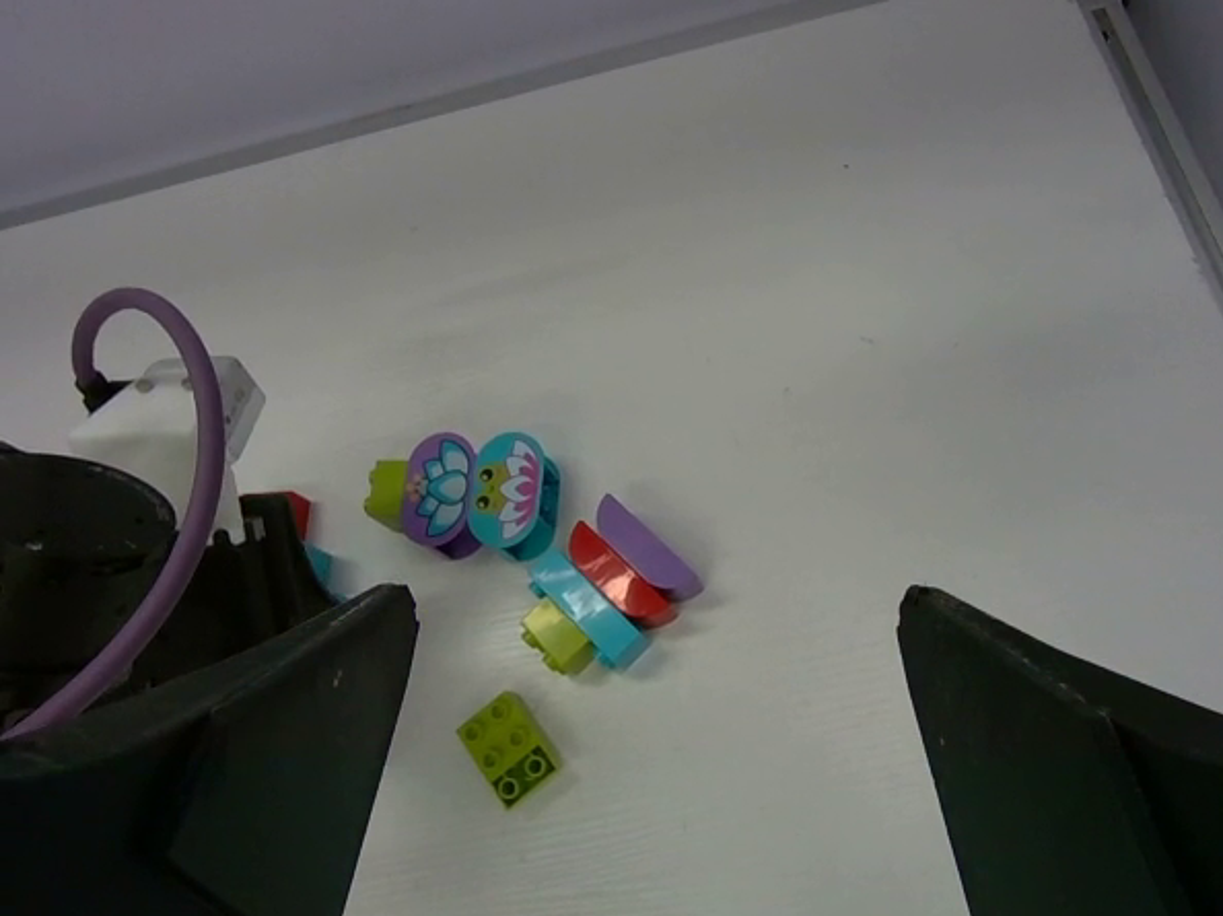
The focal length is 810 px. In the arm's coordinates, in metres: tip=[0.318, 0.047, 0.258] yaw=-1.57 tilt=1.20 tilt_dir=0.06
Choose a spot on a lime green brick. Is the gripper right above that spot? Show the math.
Lime green brick: pixel (509, 750)
Where the gripper would land: (749, 713)
Gap right in the picture ~ -0.113 m
Gap up in the picture ~ -0.017 m
Picture right, in the arm's axes = (cos(yaw), sin(yaw)) = (cos(-1.57), sin(-1.57)) = (0.001, -1.000)
Picture up, in the arm's axes = (-sin(yaw), cos(yaw)) = (1.000, 0.001)
Move = gap right * picture right + gap up * picture up = -0.113 * (0.001, -1.000) + (-0.017) * (1.000, 0.001) = (-0.017, 0.113) m
Goal = tip + move = (0.318, 0.047) + (-0.017, 0.113) = (0.301, 0.160) m
Length of the move = sqrt((-0.017)**2 + 0.113**2) = 0.114 m
Lined up (within 0.02 m)? 0.114 >= 0.02, so no
